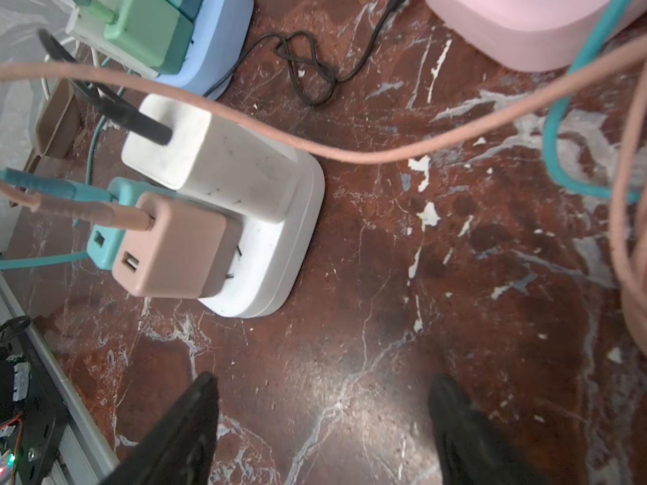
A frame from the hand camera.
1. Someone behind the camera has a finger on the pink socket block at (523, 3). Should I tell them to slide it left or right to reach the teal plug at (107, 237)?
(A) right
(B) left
B
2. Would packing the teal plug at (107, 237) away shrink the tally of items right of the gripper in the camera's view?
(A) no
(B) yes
A
